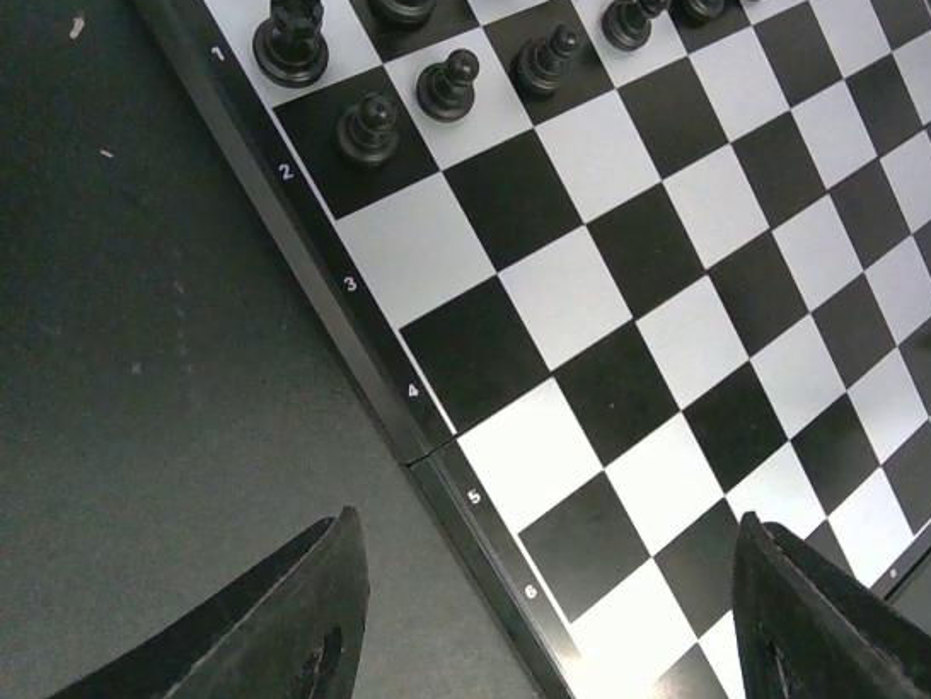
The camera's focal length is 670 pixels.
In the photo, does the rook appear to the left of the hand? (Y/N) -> Y
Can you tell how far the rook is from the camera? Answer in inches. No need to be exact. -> 6 inches
